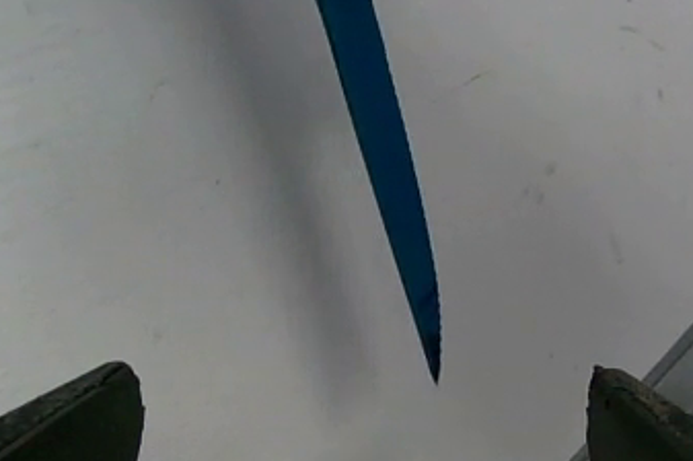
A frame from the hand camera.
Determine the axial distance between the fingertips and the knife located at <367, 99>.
3.3 in
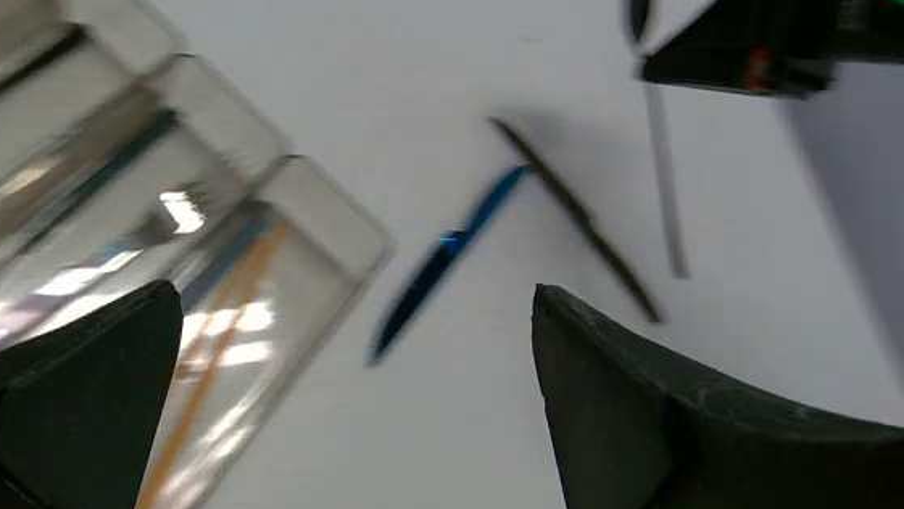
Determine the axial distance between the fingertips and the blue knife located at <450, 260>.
7.1 in
